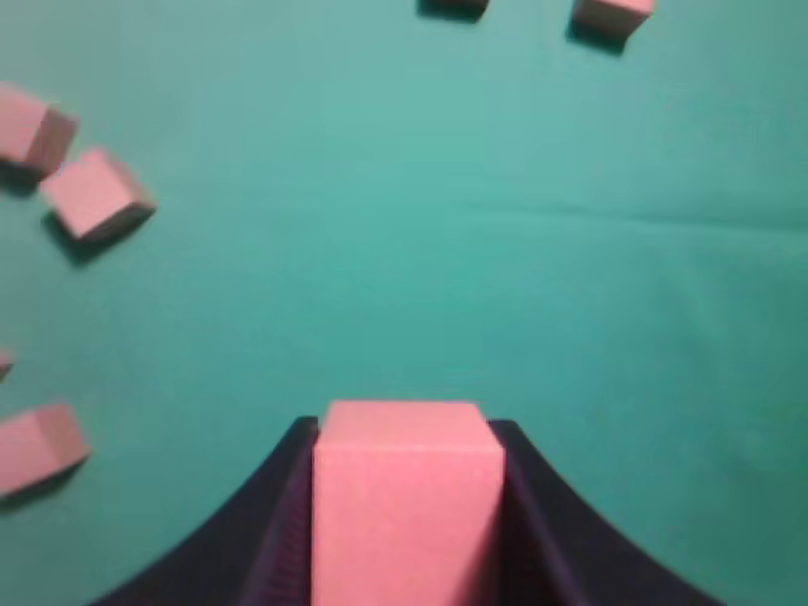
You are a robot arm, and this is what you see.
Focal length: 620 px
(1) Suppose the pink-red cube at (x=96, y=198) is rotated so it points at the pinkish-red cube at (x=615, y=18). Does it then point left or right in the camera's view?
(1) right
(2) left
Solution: 1
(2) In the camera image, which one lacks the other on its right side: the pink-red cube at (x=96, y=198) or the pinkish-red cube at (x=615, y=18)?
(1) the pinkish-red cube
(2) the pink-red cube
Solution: 1
